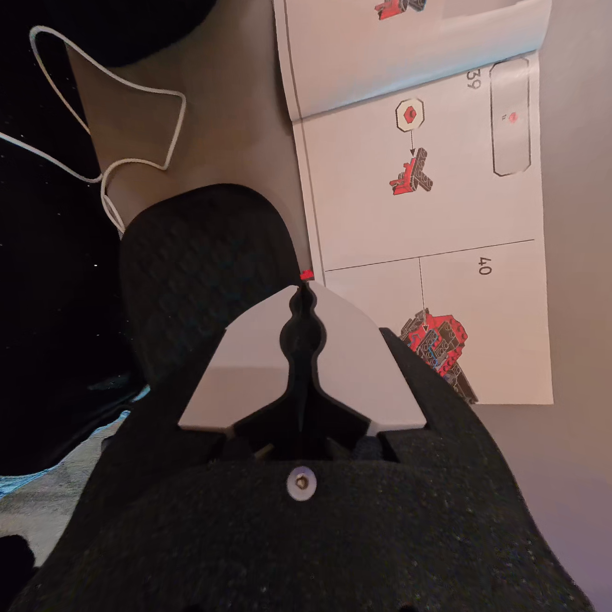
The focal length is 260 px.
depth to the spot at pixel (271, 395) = 7.1 cm
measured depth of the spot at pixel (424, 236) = 15.0 cm
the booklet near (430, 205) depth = 14.7 cm
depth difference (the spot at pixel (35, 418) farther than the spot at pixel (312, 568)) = 17.8 cm
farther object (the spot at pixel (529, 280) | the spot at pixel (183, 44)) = the spot at pixel (183, 44)
